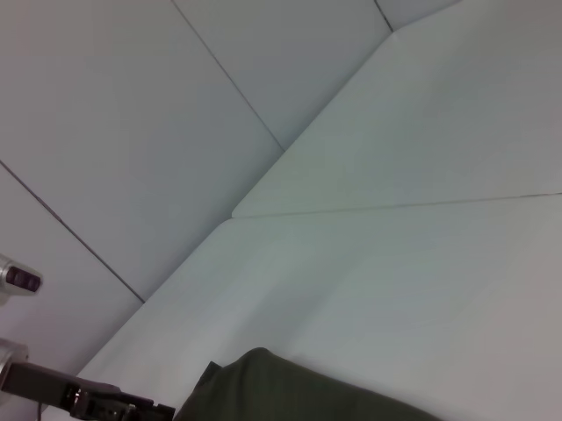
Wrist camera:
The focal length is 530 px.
camera range to the spot at pixel (261, 225):
821 millimeters
deeper of the spot at pixel (255, 161) and the spot at pixel (473, 119):
the spot at pixel (255, 161)
farther from camera (the spot at pixel (315, 133) vs the spot at pixel (247, 286)):
the spot at pixel (315, 133)
